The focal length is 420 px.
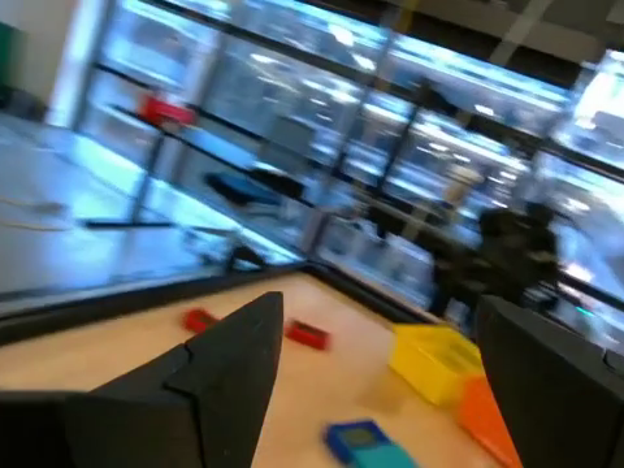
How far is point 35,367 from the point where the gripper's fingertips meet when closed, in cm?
34.8

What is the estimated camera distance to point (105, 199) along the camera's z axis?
3.31 m

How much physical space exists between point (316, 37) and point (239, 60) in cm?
76.8

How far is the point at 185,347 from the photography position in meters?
0.07

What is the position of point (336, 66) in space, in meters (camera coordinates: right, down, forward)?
(0.211, -1.430, 3.607)

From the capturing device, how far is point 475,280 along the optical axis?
1.987 ft

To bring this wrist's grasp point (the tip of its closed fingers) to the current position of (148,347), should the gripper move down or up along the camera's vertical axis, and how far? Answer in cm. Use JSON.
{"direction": "down", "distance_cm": 9.4}

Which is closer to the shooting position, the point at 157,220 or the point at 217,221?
the point at 157,220

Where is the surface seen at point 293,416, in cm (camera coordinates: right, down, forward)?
(-1.8, 17.9, 41.2)

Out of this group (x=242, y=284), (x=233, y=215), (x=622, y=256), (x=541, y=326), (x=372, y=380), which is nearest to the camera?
(x=541, y=326)

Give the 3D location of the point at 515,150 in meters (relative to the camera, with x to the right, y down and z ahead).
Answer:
(1.585, -0.652, 3.173)

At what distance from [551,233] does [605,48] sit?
3.09 m

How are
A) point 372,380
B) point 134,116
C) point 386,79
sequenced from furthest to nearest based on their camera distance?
point 386,79 → point 134,116 → point 372,380

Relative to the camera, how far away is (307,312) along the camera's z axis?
661mm

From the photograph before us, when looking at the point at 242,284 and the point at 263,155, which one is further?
the point at 263,155

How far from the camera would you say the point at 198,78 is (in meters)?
4.12

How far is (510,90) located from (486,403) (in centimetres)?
329.9

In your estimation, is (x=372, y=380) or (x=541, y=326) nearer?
(x=541, y=326)

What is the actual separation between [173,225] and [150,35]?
85.90 inches

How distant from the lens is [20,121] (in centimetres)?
430.3

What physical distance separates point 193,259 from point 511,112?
2627mm

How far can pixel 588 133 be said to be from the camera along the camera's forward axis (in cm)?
297.3

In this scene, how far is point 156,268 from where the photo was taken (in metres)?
2.58

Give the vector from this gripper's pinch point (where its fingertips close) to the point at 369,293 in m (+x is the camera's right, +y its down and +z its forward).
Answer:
(0.099, 0.098, 0.723)

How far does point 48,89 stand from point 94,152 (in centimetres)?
90.9

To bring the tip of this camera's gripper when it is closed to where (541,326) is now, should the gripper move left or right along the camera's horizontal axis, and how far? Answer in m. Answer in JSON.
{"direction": "right", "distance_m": 0.028}

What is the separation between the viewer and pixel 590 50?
111.51 inches
